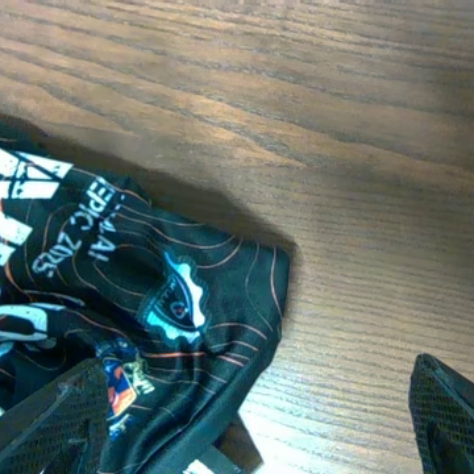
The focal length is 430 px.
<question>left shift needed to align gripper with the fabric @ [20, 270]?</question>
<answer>Yes</answer>
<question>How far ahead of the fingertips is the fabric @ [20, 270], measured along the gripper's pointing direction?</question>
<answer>11.6 cm</answer>
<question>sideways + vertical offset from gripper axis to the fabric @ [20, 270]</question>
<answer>Left: 12.0 cm, down: 3.5 cm</answer>
